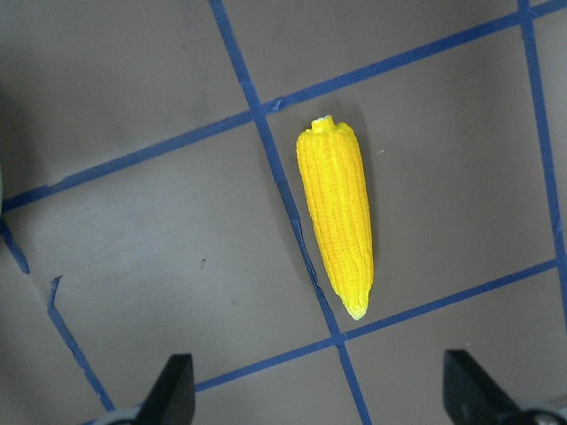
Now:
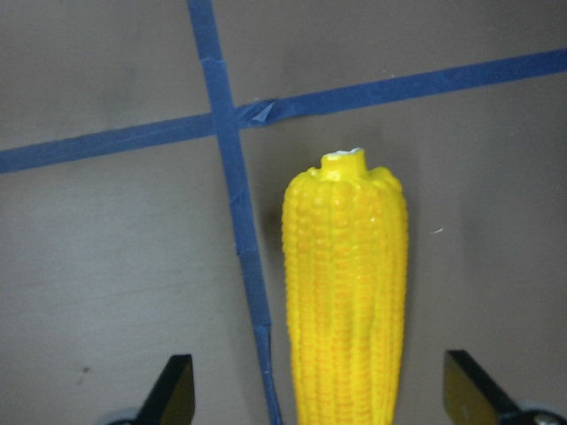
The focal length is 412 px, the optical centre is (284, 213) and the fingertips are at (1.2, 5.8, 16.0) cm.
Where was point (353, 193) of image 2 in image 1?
[329, 137]
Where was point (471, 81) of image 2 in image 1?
[382, 69]
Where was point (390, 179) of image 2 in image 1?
[346, 127]
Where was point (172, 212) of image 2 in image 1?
[238, 166]
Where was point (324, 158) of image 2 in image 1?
[312, 122]
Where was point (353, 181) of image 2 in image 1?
[328, 131]
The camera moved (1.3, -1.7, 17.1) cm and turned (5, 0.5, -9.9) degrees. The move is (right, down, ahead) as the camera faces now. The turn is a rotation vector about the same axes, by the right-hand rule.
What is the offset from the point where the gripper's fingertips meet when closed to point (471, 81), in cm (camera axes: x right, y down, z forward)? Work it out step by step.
Same point in image 1: (382, 69)
Lens distortion: small
Without the rotation = (382, 69) rotated by (-5, -0.5, 9.9) degrees = (396, 126)
Shift in x = 396 - 471 = -75 px
Pixels from centre = 396 - 284 = 112 px
Depth = (focal length × move right - pixels from centre × move ahead) / shift = (412 × 1.3 - 112 × 17.1) / (-75) = (535.6 - 1915.2) / (-75) = -1379.6 / (-75) = 18.4 cm
Right of the camera = (x - centre x) × depth / focal length = (471 - 284) × 18.4 / 412 = 8.4 cm
Down from the camera = (y - centre y) × depth / focal length = (81 - 213) × 18.4 / 412 = -5.9 cm
Offset = (right, down, depth) - fingertips = (8.4, -5.9, 18.4) - (1.2, 5.8, 16.0) = (7.2, -11.7, 2.4) cm
Between the fingers? no
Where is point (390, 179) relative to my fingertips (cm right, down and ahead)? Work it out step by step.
Same point in image 1: (346, 127)
Lens distortion: small
Without the rotation = (346, 127) rotated by (-5, -0.5, 9.9) degrees = (352, 175)
Shift in x = 352 - 390 = -38 px
Pixels from centre = 352 - 284 = 68 px
Depth = (focal length × move right - pixels from centre × move ahead) / shift = (412 × 1.3 - 68 × 17.1) / (-38) = (535.6 - 1162.8) / (-38) = -627.2 / (-38) = 16.5 cm
Right of the camera = (x - centre x) × depth / focal length = (390 - 284) × 16.5 / 412 = 4.2 cm
Down from the camera = (y - centre y) × depth / focal length = (179 - 213) × 16.5 / 412 = -1.4 cm
Offset = (right, down, depth) - fingertips = (4.2, -1.4, 16.5) - (1.2, 5.8, 16.0) = (3.0, -7.2, 0.5) cm
Between the fingers? no
